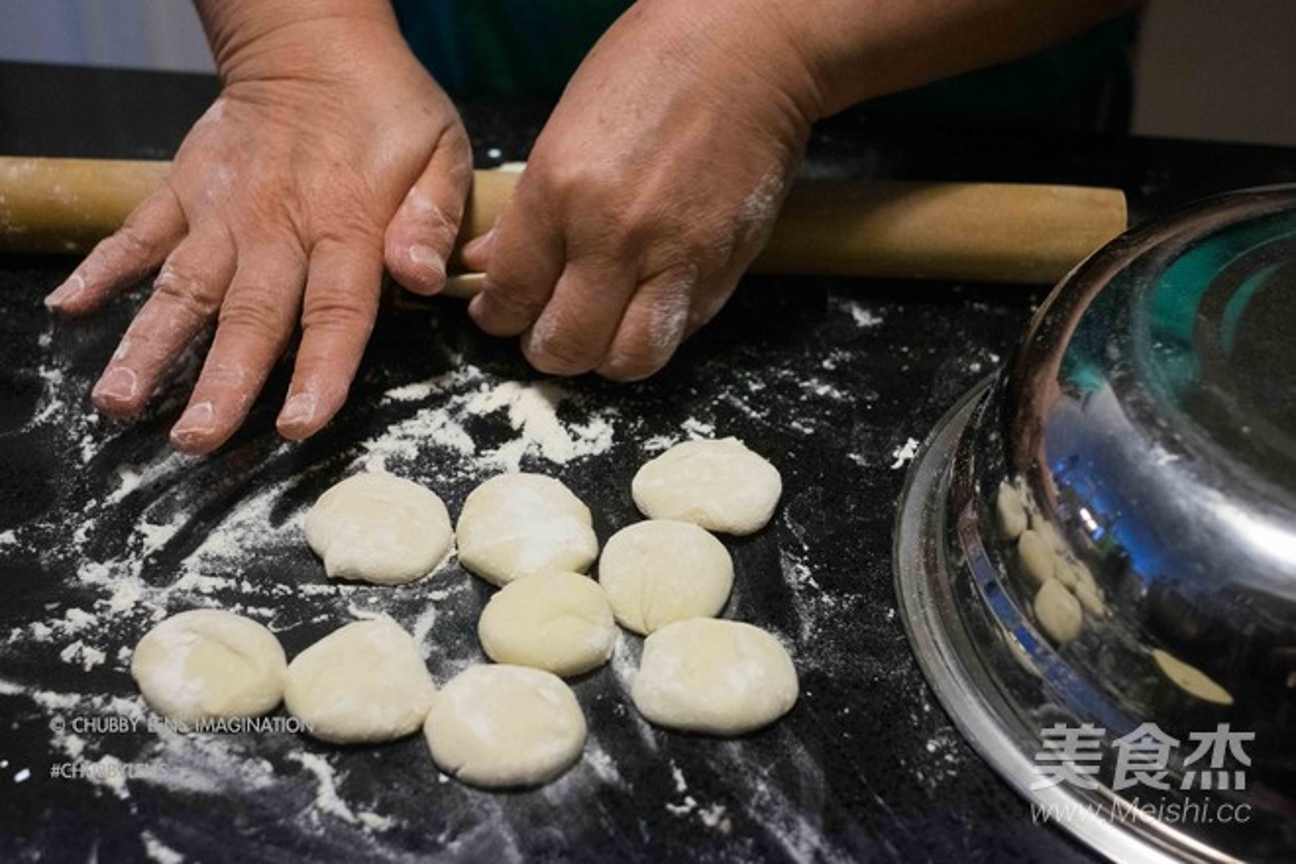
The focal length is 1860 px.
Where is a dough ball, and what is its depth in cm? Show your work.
Position in the image: (713, 678)
Edges: (635, 676), (796, 680)
Apparent span = sqrt((796 - 635)^2 + (680 - 676)^2) = 161 px
True span ≈ 5.0 cm
Depth = focal length * true span / apparent span = 1860 * 5.0 / 161 = 57.8 cm
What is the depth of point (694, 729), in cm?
57.7
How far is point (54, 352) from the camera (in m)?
0.706
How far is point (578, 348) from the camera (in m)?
0.671
